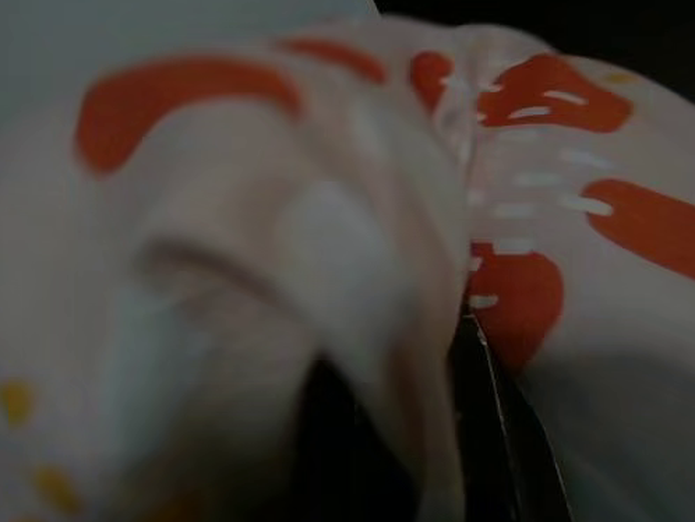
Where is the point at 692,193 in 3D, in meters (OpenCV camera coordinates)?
(0.056, -0.011, 0.090)

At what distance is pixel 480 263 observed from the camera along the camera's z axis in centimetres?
9.2

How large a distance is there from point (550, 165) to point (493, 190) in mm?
11

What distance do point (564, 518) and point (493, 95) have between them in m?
0.083

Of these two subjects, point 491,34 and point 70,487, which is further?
point 491,34

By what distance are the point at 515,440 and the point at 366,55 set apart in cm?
7.7

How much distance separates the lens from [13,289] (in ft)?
0.293

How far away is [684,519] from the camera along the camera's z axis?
2.78 inches

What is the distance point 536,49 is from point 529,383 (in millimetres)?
82

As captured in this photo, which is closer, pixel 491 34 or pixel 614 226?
pixel 614 226

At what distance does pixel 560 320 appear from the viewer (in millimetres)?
82

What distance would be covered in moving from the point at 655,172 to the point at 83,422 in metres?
0.098

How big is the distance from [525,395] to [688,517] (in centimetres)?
2.4

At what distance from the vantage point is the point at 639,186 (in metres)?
0.091

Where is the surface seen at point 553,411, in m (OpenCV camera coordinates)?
(0.029, 0.021, 0.080)

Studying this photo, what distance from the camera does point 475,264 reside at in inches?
3.64

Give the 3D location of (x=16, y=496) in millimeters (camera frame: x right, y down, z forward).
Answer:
(-50, 35, 88)

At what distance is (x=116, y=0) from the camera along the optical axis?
329 millimetres

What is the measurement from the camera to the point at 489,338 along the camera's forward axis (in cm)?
8.6

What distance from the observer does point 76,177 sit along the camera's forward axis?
0.089 m
